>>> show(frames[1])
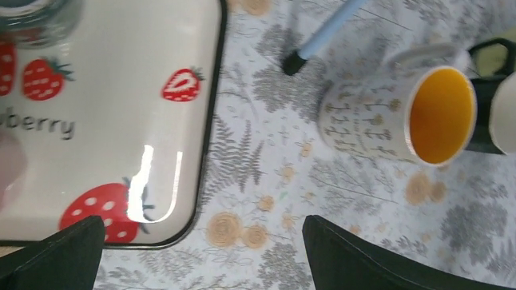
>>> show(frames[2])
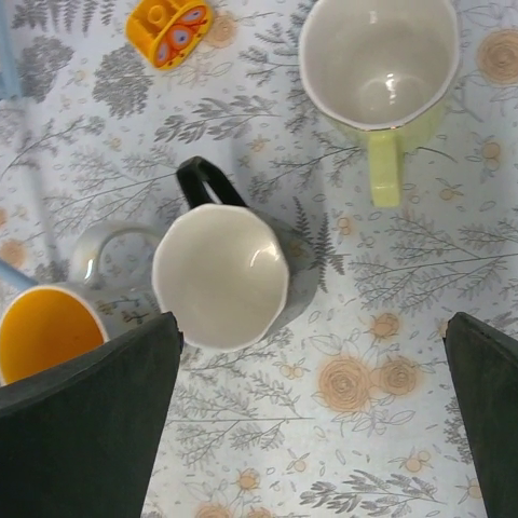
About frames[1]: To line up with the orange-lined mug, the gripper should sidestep right.
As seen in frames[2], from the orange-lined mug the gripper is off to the right.
